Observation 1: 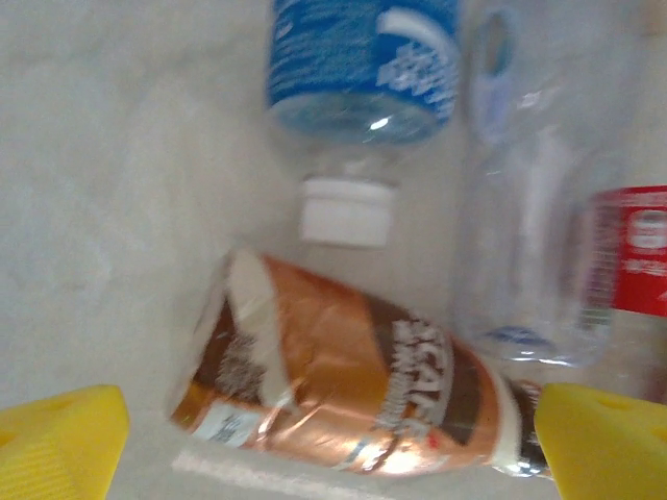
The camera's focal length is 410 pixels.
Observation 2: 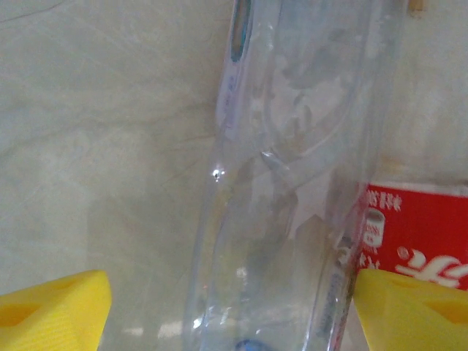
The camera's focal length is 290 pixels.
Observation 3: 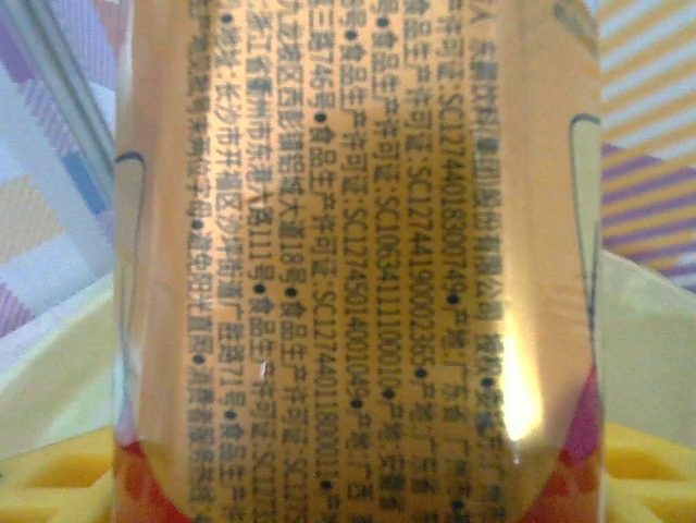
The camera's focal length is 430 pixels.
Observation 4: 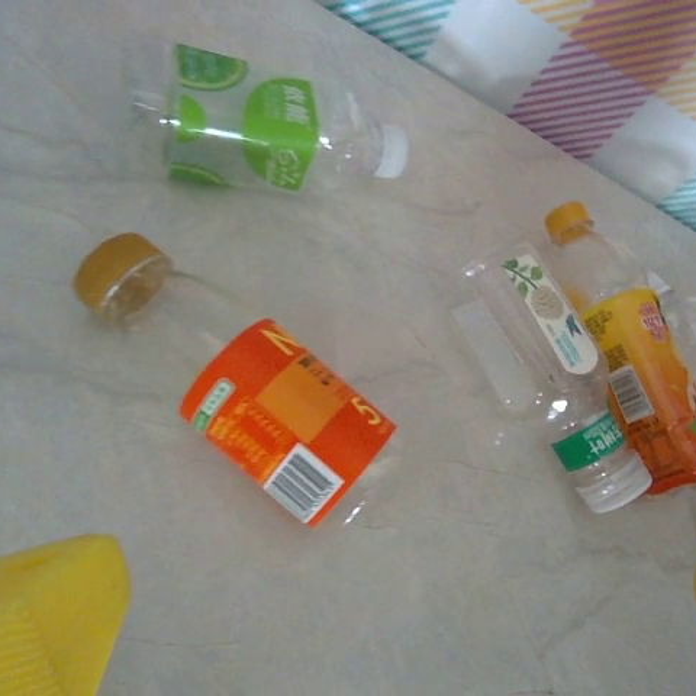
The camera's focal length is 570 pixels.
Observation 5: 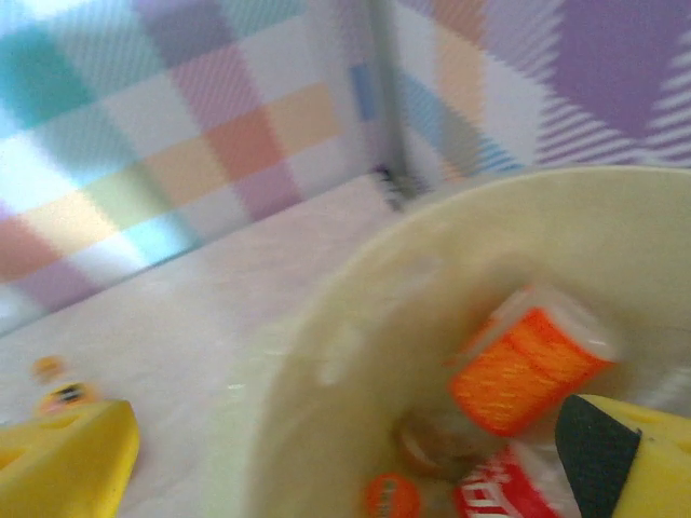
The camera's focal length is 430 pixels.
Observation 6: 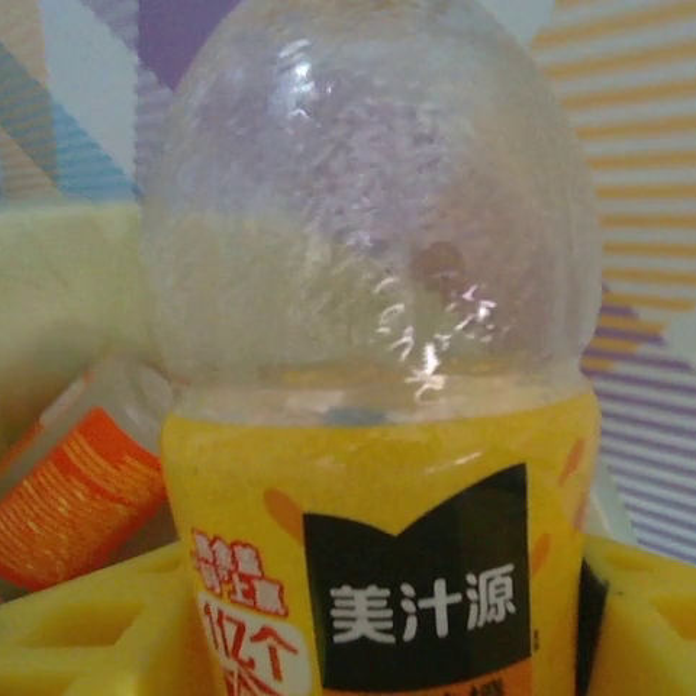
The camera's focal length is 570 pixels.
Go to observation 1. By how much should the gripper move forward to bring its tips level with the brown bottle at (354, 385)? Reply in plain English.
I'd say 1.8 cm.
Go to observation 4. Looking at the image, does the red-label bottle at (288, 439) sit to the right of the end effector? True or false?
False.
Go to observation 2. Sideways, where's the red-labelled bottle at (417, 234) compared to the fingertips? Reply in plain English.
Approximately 6.0 cm to the right.
